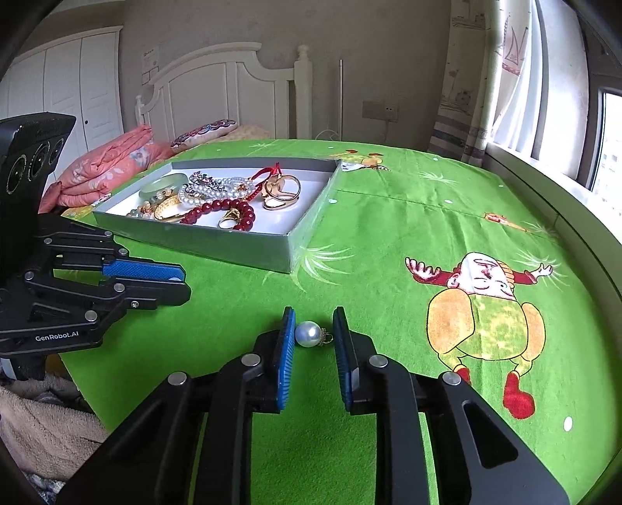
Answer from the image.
Measured from the camera, the surface at (266, 68) is 96 cm away.
The surface at (221, 166) sits 31 cm from the camera.
The depth of the surface at (387, 105) is 94 cm.
The camera is separated from the surface at (166, 230) by 17 cm.
